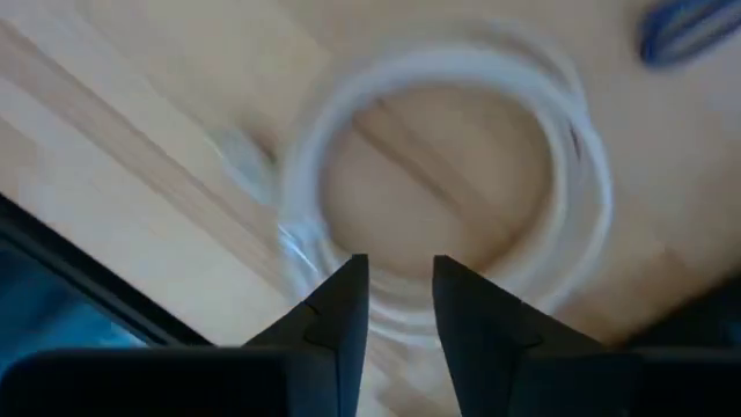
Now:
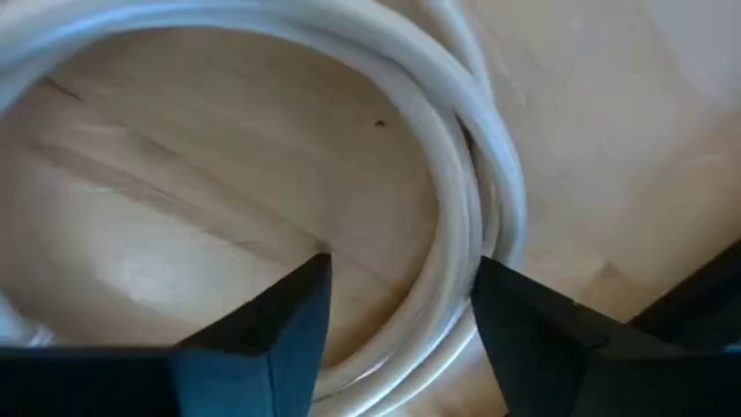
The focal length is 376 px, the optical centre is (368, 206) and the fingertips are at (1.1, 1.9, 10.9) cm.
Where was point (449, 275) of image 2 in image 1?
[547, 237]
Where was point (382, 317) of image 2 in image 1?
[496, 255]
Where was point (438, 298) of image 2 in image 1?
[535, 253]
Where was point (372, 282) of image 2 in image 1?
[499, 224]
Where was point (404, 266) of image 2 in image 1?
[522, 217]
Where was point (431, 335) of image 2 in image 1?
[524, 273]
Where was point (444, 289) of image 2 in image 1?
[540, 247]
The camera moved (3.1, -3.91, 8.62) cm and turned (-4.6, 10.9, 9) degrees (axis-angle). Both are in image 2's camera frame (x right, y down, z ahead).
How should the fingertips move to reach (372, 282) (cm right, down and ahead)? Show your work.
In image 1: (499, 224)
Lens distortion: small
With the camera's turn undone = (499, 224) rotated by (4.6, -10.9, -9) degrees = (422, 179)
Disparity in y = 179 − 282 = -103 px
Pixels from centre = 179 − 206 = -27 px
Depth = (focal length × move down − pixels from centre × move ahead) / disparity = (376 × (-3.91) − (-27) × 8.62) / (-103) = (-1470.16 − (-232.74)) / (-103) = -1237.42 / (-103) = 12.0 cm
Right of the camera = (x − centre x) × depth / focal length = (372 − 368) × 12.0 / 376 = 0.1 cm
Down from the camera = (y − centre y) × depth / focal length = (282 − 206) × 12.0 / 376 = 2.4 cm
From the fingertips = (right, down, depth) − fingertips = (0.1, 2.4, 12.0) − (1.1, 1.9, 10.9) = (-1.0, 0.5, 1.1) cm
Would the fingertips close on that exact spot? maybe
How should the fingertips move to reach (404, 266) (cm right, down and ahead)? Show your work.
In image 1: (522, 217)
Lens distortion: small
With the camera's turn undone = (522, 217) rotated by (4.6, -10.9, -9) degrees = (442, 170)
Disparity in y = 170 − 266 = -96 px
Pixels from centre = 170 − 206 = -36 px
Depth = (focal length × move down − pixels from centre × move ahead) / disparity = (376 × (-3.91) − (-36) × 8.62) / (-96) = (-1470.16 − (-310.32)) / (-96) = -1159.84 / (-96) = 12.1 cm
Right of the camera = (x − centre x) × depth / focal length = (404 − 368) × 12.1 / 376 = 1.2 cm
Down from the camera = (y − centre y) × depth / focal length = (266 − 206) × 12.1 / 376 = 1.9 cm
From the fingertips = (right, down, depth) − fingertips = (1.2, 1.9, 12.1) − (1.1, 1.9, 10.9) = (0.1, 0.0, 1.2) cm
Would the fingertips close on that exact spot? maybe
